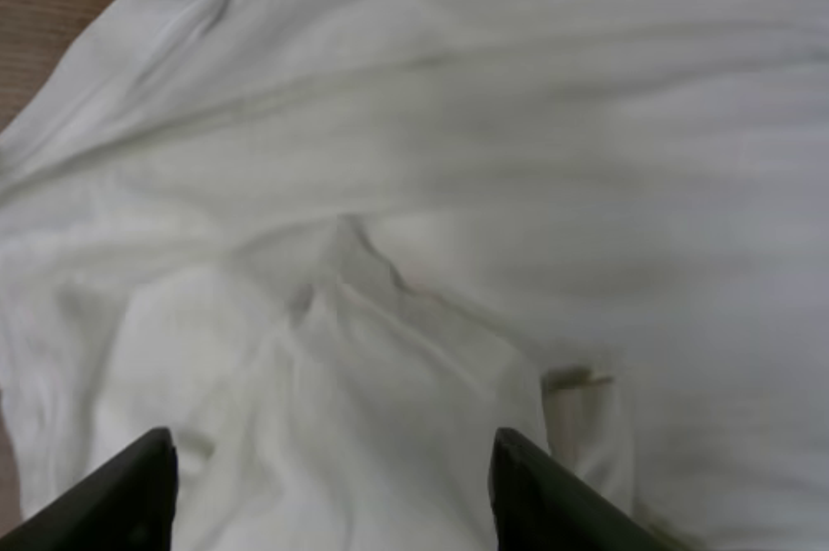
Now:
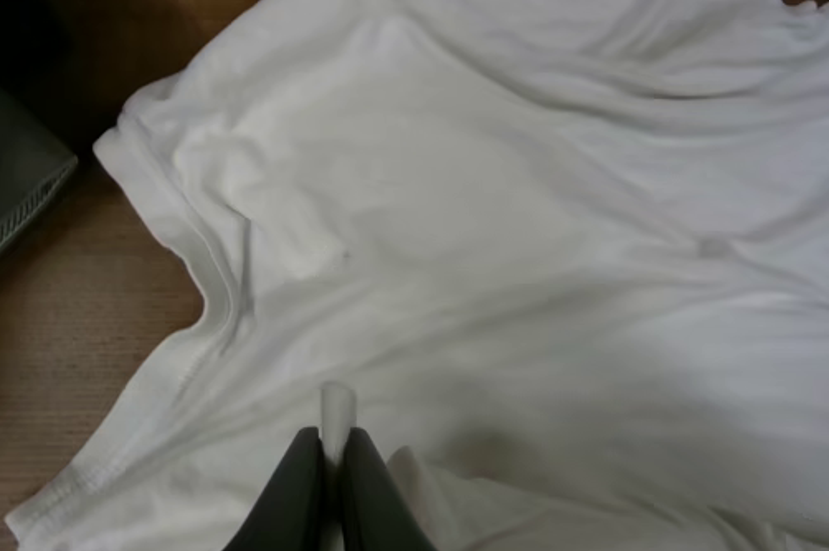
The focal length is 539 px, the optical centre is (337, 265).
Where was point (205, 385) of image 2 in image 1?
[172, 68]
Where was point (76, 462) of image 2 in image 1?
out of view
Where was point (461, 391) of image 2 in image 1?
[496, 132]
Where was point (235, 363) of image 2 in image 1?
[214, 45]
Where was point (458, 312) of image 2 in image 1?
[514, 28]
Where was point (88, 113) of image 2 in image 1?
out of view
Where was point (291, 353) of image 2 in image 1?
[291, 44]
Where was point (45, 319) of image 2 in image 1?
out of view
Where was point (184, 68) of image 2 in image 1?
out of view
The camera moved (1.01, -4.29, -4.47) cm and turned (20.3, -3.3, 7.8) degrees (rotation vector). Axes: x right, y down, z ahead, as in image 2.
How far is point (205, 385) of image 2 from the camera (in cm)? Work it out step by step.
In image 1: (172, 68)
Lens distortion: small
Corrected for the turn = (172, 68) rotated by (-20.3, 3.3, -7.8) degrees = (203, 288)
Shift in y = 288 - 385 = -97 px
Pixels from centre = 288 - 265 = 23 px
Depth = (focal length * move down - pixels from centre * move ahead) / shift = (539 * (-4.29) - 23 * (-4.47)) / (-97) = (-2312.31 - (-102.81)) / (-97) = -2209.5 / (-97) = 22.8 cm
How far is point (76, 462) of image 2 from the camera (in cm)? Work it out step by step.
In image 1: out of view, so can't triangulate
Estimated depth ~ 21.3 cm
